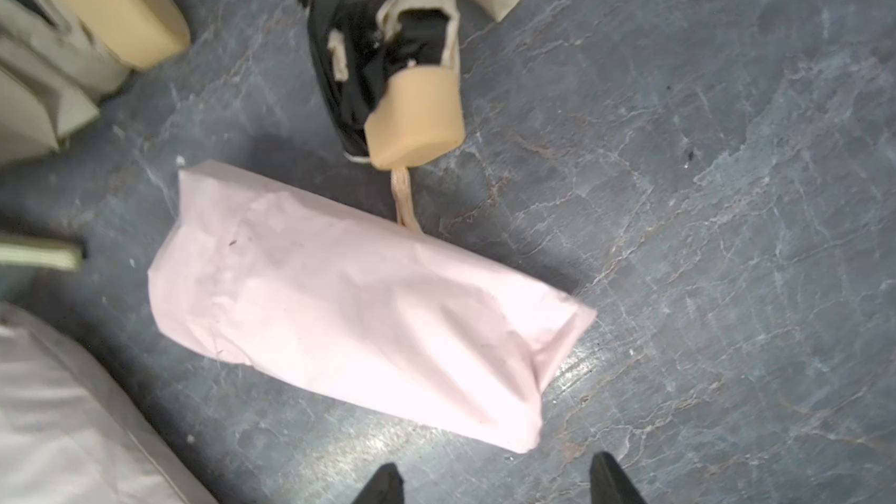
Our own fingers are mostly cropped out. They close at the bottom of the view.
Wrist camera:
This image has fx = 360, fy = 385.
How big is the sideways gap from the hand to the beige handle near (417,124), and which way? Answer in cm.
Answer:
left by 2.7 cm
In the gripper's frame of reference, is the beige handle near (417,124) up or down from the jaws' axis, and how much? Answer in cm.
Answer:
up by 8.0 cm
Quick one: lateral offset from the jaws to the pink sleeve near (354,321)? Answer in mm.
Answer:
left by 64 mm
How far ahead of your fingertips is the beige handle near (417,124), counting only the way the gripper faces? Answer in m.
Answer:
0.076 m
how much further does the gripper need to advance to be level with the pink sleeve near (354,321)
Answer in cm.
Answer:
7.8 cm
